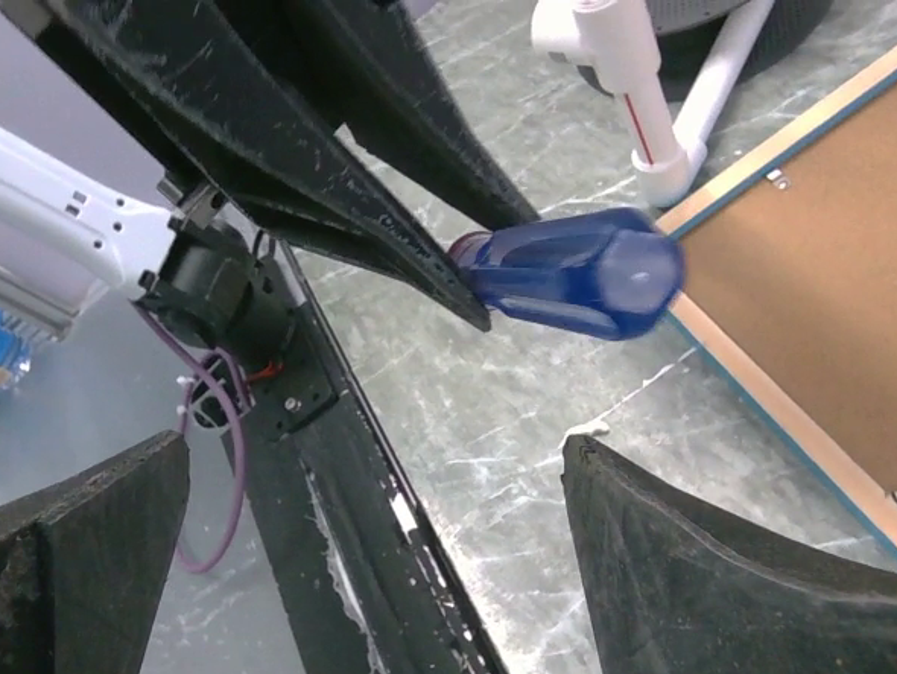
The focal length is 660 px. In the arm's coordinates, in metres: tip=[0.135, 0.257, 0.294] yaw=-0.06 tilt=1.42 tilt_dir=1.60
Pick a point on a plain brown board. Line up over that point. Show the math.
Plain brown board: pixel (859, 270)
Spot straight below the gripper: (643, 621)
Gap right in the picture ≈ 0.155 m
Gap up in the picture ≈ 0.178 m
Picture right, in the arm's axes = (cos(yaw), sin(yaw)) = (cos(-0.06), sin(-0.06)) = (0.998, -0.060)
Picture up, in the arm's axes = (-sin(yaw), cos(yaw)) = (0.060, 0.998)
Move = gap right × picture right + gap up × picture up = 0.155 × (0.998, -0.060) + 0.178 × (0.060, 0.998) = (0.165, 0.168) m
Goal = tip + move = (0.135, 0.257) + (0.165, 0.168) = (0.300, 0.425) m
Distance to move = √(0.165² + 0.168²) = 0.235 m
Lined up before the move (within 0.02 m)? 0.235 ≥ 0.02, so no
